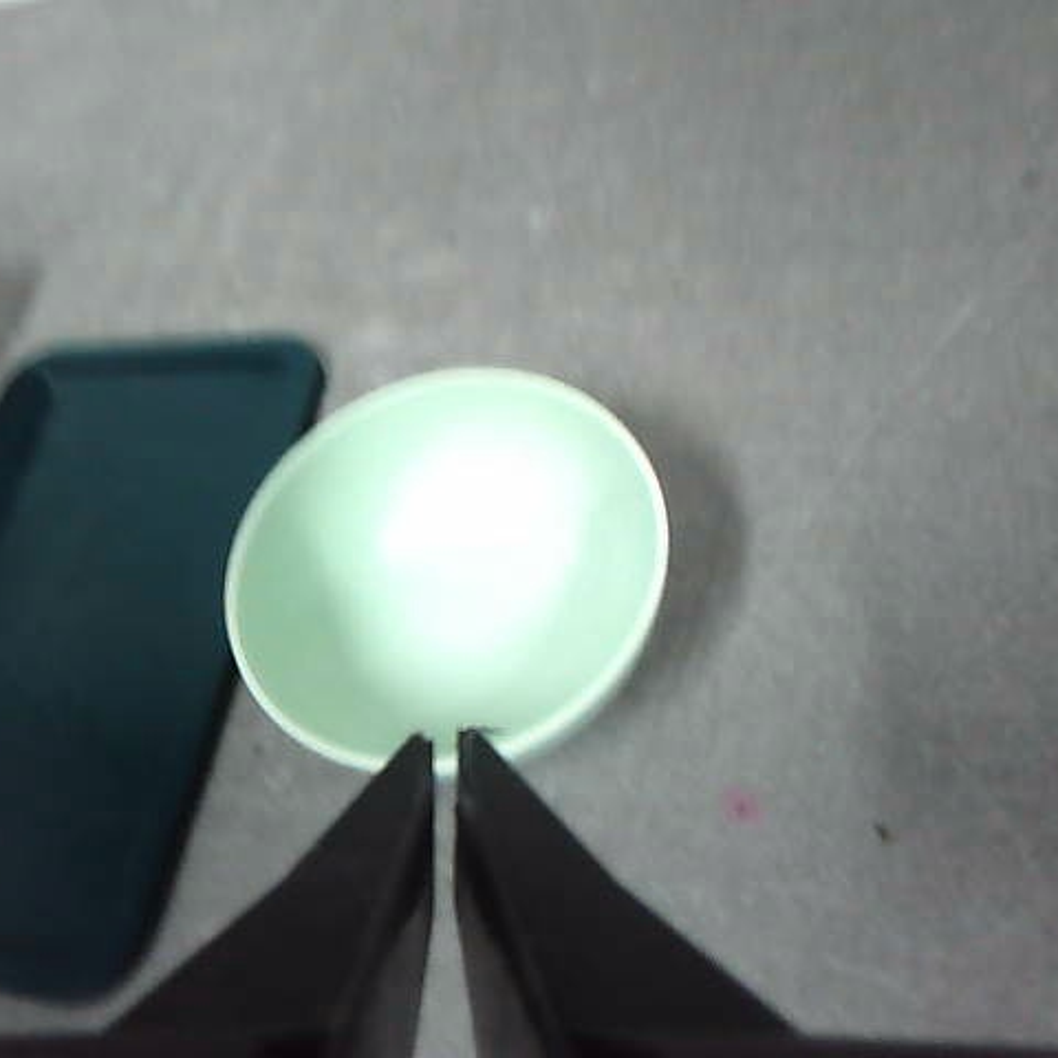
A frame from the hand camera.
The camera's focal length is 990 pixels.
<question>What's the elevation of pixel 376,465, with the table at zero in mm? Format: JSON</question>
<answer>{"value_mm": 26}</answer>
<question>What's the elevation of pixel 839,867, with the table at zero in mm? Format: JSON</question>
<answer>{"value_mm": 0}</answer>
